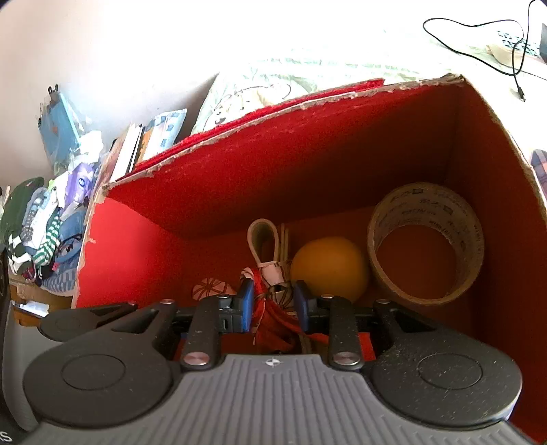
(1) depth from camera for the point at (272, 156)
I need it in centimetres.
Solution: 16.8 centimetres
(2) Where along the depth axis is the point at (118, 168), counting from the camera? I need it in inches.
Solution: 16.4 inches
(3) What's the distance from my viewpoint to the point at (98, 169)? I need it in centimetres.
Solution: 59.5 centimetres
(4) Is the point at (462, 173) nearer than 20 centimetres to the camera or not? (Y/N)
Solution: Y
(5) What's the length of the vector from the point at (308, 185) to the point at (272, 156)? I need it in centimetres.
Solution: 4.2 centimetres
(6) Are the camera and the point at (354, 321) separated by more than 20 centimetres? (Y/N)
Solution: N
